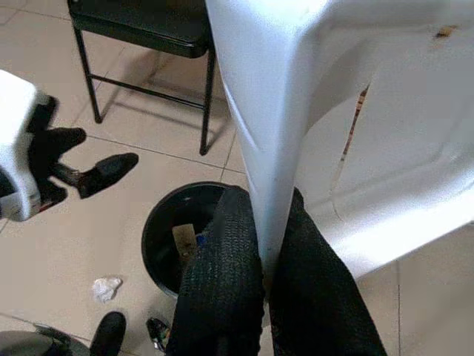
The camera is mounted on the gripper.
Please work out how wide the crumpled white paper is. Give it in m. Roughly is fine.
Approximately 0.06 m

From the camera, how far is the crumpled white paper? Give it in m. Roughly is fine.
Approximately 0.76 m

